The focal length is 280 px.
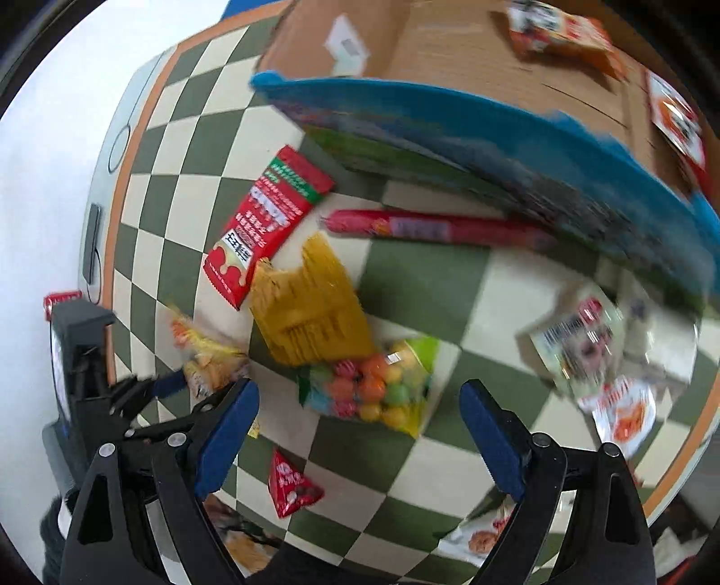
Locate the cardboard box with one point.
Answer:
(450,59)

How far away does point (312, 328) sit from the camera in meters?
0.168

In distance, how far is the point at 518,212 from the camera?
0.148 metres

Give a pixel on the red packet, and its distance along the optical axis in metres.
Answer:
(266, 225), 0.205 metres

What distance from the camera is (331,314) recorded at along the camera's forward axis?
0.536ft

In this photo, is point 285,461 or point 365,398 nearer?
point 365,398

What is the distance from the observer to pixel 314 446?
23.0 centimetres

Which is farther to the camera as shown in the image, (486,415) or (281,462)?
(281,462)

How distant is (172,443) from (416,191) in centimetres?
18.7

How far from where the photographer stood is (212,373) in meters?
0.200

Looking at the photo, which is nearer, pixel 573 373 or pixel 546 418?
pixel 573 373

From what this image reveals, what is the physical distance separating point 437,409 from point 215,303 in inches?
8.59

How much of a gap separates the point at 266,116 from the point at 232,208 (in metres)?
0.092

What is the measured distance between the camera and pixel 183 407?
0.959 ft

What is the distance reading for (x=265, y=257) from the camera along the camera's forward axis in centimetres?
20.9

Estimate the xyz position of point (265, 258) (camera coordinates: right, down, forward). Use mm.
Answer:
(-73, -37, 208)

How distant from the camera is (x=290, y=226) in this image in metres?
0.200

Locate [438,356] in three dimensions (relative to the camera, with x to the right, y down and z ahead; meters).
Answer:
(0.055, 0.035, 0.184)

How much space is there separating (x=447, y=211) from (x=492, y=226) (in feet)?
0.106
